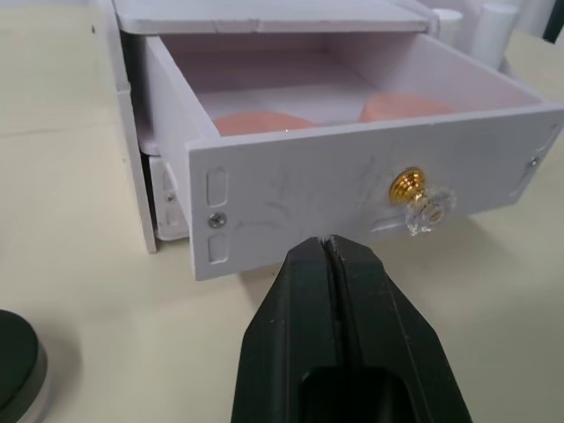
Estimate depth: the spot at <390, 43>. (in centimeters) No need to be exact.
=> 23 cm.
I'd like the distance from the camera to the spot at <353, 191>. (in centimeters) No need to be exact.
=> 13 cm.
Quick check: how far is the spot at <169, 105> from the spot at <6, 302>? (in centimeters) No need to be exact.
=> 13 cm.
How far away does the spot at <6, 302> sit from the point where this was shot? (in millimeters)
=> 191 mm.
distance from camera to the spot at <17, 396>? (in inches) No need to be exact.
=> 5 in.
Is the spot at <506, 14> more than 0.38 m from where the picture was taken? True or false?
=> False.
